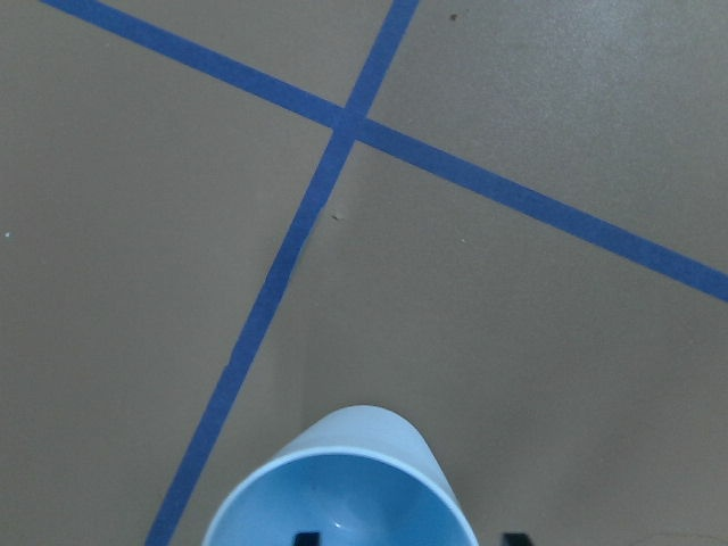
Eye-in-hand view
What's the depth of the spot at pixel x=696, y=460 in this frame, in inches? Roughly is fine.

Looks like 8 in.

Give me the range from the camera to the spot at pixel x=389, y=444. Answer in inches. Roughly is fine.

6 in.

the depth at the spot at pixel x=362, y=46, in inches? Roughly is fine.

I'd say 9 in.

The spot at pixel x=606, y=170 is how far from the camera, in inches? Roughly is fine.

8 in, roughly.

How far apart are the spot at pixel x=482, y=303 and the spot at pixel x=696, y=460 in real space, point to point, in inches? Roughly is fine.

approx 4 in

